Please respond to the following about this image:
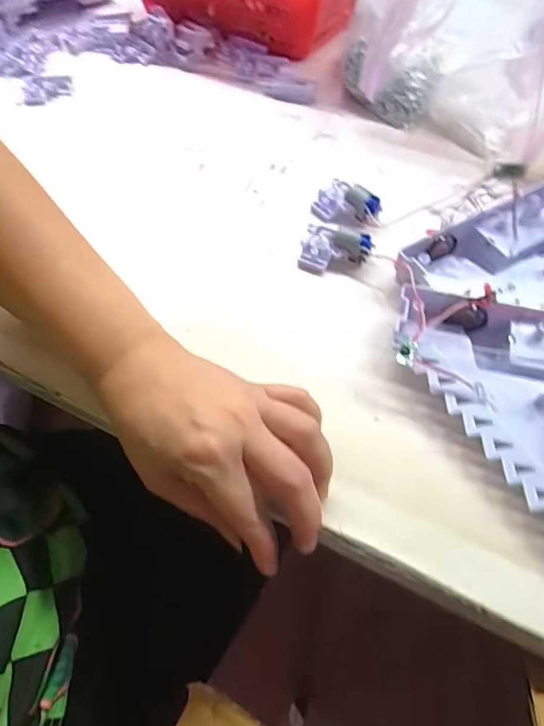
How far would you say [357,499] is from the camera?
0.242 meters

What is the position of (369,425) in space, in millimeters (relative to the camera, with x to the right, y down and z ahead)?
(57, 37, 268)

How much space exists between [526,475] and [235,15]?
1.768 feet

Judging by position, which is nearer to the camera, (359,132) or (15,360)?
(15,360)

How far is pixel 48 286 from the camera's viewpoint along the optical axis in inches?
9.34

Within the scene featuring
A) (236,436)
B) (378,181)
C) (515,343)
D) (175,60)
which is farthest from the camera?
(175,60)

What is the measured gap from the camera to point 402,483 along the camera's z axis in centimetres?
24.7

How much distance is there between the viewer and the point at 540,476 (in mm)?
236

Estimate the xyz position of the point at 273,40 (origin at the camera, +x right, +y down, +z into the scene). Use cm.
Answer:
(0.0, -36.0, 50.6)

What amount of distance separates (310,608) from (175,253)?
44.9 centimetres

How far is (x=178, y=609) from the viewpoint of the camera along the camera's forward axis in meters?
0.422

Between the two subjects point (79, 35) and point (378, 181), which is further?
point (79, 35)

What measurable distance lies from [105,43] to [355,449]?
55.1cm

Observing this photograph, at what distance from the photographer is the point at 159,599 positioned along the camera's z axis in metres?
0.427

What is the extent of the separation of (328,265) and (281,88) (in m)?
0.250

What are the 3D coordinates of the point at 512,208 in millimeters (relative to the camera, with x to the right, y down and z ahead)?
(171, -110, 330)

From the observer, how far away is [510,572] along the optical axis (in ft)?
0.732

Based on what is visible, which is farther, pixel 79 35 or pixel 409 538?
pixel 79 35

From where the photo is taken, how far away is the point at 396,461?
10.01 inches

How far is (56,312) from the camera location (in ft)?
0.780

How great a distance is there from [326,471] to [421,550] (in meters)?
0.060

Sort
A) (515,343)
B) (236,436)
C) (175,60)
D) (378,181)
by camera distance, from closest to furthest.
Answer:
(236,436) → (515,343) → (378,181) → (175,60)

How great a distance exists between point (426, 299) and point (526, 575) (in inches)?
6.31
